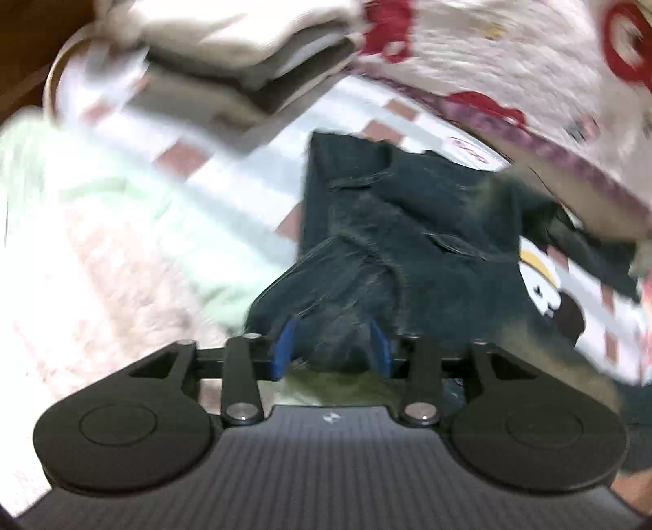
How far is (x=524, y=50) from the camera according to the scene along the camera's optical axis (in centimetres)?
39.4

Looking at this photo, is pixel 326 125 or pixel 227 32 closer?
pixel 227 32

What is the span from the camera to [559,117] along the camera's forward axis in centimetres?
44.9

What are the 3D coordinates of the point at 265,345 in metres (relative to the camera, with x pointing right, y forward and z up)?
(-0.021, 0.099, -0.031)

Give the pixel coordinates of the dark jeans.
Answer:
[407, 228]

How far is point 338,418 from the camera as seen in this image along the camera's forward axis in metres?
0.060

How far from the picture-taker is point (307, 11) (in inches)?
11.91

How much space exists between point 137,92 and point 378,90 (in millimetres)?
472

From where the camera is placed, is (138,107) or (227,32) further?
(138,107)

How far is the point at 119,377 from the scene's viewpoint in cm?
6.2

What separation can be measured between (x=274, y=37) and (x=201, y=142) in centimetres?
16.7

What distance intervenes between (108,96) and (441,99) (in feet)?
2.188

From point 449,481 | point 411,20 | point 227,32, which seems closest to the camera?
point 449,481

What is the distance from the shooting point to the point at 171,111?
1.243 feet

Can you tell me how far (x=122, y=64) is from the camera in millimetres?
426

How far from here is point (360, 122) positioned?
0.476 m

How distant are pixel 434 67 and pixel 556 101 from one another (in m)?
0.278

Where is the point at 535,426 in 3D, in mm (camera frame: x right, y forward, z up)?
(46, 46, -37)
